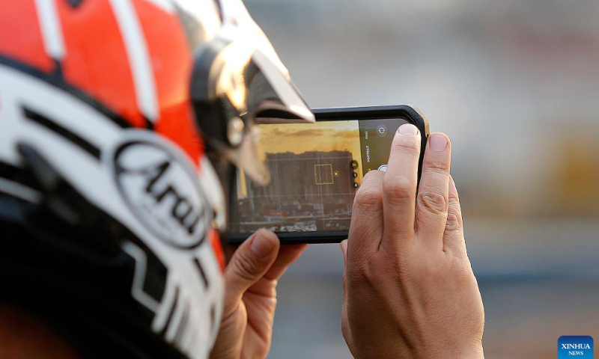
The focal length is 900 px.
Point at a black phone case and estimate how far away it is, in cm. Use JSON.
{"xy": [350, 115], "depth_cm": 55.4}
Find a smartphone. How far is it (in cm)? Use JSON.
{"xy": [318, 172], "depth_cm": 57.4}
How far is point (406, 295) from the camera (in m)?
0.48
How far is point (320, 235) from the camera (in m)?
0.55
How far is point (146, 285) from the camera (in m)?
0.39
